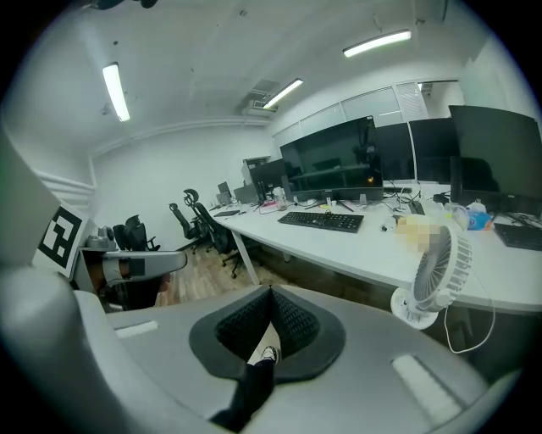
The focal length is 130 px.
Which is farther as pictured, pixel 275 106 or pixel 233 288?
pixel 275 106

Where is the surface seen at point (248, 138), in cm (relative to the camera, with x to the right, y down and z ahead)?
(-68.4, -247.4, 352.2)

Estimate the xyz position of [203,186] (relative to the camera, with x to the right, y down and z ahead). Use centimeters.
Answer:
(-168.3, -80.9, 294.5)

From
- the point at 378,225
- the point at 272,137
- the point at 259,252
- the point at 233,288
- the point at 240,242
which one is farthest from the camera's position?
the point at 272,137

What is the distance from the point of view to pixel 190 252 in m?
2.689

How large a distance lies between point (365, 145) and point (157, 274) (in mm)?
816

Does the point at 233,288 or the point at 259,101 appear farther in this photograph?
the point at 259,101

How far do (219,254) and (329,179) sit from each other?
7.198 feet

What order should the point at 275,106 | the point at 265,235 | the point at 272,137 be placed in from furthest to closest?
the point at 272,137 > the point at 275,106 > the point at 265,235

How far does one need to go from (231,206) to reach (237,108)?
3.152 meters

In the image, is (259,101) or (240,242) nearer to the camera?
(240,242)

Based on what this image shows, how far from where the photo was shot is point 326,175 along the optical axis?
715 millimetres

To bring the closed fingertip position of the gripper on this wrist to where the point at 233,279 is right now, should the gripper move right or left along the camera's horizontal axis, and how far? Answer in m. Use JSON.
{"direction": "left", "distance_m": 0.471}

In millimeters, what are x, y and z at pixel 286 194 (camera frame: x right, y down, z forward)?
(150, -234, 1197)

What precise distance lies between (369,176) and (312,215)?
366 mm

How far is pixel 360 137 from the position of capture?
48.7 centimetres

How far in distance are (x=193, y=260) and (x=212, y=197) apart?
1633mm

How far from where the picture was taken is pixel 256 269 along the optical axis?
1.603 meters

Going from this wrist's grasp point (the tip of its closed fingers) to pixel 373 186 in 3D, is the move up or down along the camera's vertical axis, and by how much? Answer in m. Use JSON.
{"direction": "up", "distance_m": 0.219}

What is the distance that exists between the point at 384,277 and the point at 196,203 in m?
1.518

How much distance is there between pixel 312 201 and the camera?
35.90 inches

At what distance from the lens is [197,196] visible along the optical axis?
4.147 feet

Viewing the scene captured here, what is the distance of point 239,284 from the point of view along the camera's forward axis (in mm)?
1403

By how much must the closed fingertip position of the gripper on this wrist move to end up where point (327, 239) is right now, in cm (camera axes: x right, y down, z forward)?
(22.1, 2.4, 35.2)

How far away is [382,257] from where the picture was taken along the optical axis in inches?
11.00

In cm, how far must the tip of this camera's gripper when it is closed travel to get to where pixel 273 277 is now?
140.5

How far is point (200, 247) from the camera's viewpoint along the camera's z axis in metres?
2.811
